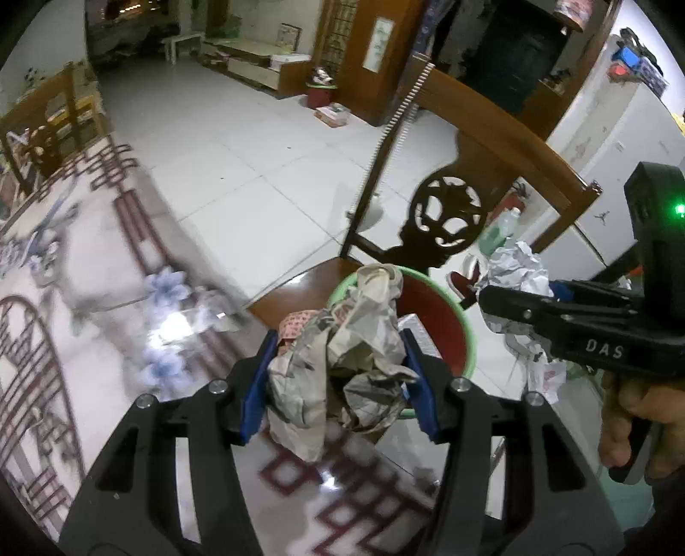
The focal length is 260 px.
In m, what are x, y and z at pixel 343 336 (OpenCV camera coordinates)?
(0.001, 0.024, 0.090)

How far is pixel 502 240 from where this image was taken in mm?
1347

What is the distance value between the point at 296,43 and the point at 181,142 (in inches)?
60.17

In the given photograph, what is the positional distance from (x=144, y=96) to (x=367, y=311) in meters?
3.363

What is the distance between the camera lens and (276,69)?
70.92 inches

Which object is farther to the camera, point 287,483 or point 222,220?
point 222,220

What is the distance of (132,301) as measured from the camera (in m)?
0.234

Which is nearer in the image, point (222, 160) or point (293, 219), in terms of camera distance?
point (293, 219)

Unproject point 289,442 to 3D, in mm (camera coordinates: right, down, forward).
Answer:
(-20, 69, 87)

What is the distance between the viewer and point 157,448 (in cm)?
4.7

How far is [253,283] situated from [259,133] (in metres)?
1.201

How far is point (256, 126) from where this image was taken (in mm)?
1691

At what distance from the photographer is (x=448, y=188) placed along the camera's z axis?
47.3 centimetres

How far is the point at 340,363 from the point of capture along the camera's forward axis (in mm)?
91

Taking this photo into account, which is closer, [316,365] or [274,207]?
[316,365]

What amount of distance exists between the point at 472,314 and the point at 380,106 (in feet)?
5.766

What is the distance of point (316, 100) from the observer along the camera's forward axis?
1.892 metres
